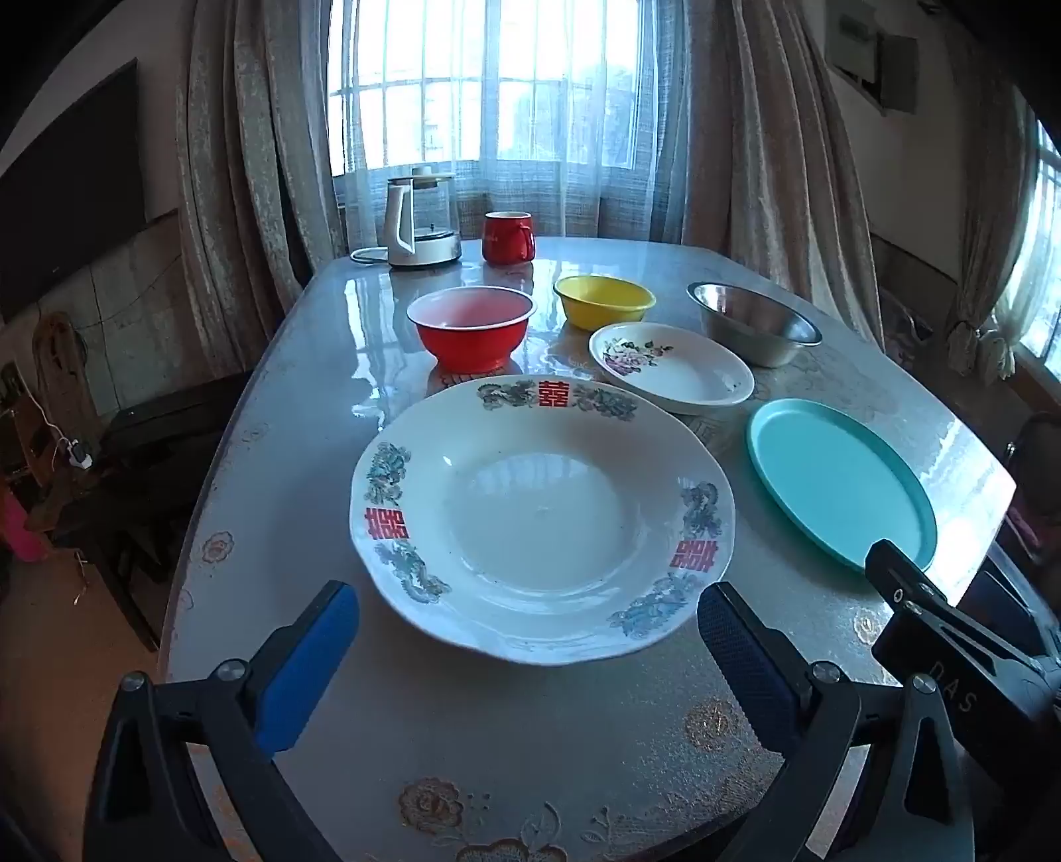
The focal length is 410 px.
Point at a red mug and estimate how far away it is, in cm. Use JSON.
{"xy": [506, 231], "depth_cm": 58.6}
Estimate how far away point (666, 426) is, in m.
0.246
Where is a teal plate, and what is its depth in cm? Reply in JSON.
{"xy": [834, 477], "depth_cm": 26.1}
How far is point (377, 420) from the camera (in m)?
0.301
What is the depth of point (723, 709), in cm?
14.7
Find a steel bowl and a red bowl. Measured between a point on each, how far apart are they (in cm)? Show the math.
Steel bowl: pixel (771, 318), depth: about 42.6 cm
Red bowl: pixel (488, 312), depth: about 38.7 cm
Difference in the image plane: about 35.0 cm
Depth difference = 42.6 - 38.7 = 3.9 cm
Straight-line distance = sqrt(difference in the image plane^2 + depth difference^2) = sqrt(35.0^2 + 3.9^2) = 35.2 cm
